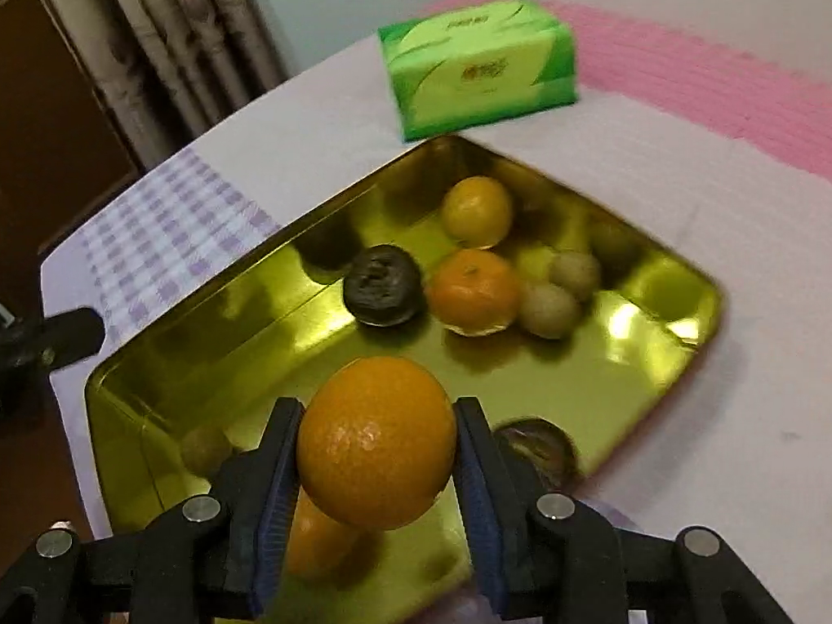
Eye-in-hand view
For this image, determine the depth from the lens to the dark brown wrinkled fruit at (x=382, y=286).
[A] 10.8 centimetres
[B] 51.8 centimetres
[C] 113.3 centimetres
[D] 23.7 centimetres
[D] 23.7 centimetres
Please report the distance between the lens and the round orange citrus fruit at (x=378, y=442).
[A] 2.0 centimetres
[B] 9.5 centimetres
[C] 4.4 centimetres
[B] 9.5 centimetres
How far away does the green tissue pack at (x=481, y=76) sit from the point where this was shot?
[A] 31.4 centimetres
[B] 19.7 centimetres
[A] 31.4 centimetres
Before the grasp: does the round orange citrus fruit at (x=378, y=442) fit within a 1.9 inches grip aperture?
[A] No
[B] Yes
[B] Yes
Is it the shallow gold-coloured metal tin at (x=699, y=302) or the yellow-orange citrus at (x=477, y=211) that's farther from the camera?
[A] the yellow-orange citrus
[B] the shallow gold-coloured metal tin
[A] the yellow-orange citrus
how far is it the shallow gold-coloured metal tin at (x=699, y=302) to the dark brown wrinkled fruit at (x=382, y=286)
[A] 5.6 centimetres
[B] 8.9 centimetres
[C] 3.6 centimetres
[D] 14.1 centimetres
[D] 14.1 centimetres
